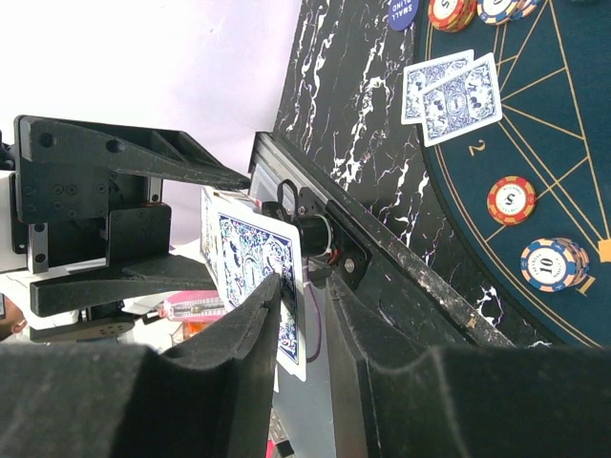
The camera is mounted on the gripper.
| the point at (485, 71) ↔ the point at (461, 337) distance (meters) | 0.267 |
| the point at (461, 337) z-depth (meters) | 0.397 |
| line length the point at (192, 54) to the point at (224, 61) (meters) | 0.058 |
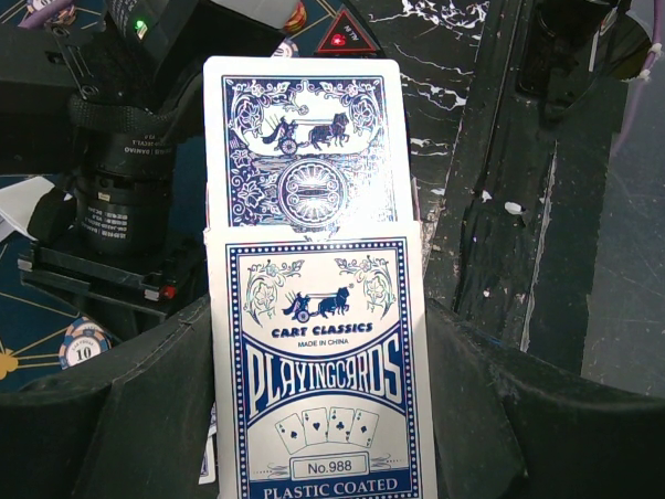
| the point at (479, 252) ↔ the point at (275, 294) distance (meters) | 0.328 |
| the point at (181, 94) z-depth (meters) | 0.218 |
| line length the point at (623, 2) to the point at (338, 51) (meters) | 0.269 |
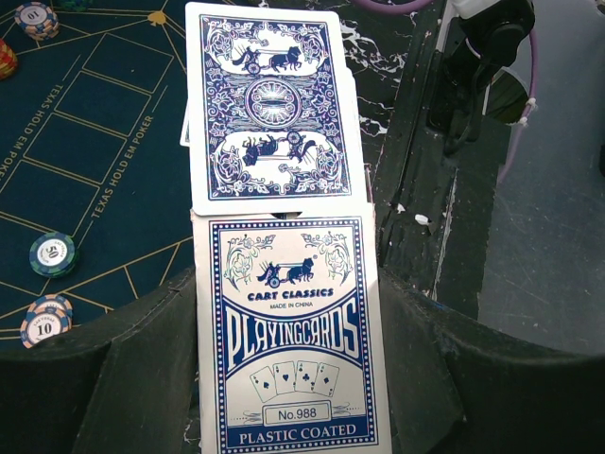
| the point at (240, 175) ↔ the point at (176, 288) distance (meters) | 0.045 |
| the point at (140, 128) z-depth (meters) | 0.419 |
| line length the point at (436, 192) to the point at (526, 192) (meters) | 0.127 |
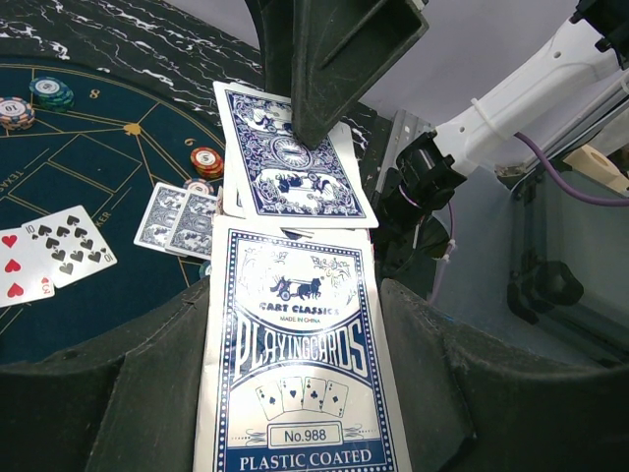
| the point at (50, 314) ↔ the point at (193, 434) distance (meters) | 0.345 |
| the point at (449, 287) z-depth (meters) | 0.591 |
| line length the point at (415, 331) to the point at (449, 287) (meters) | 0.524 |
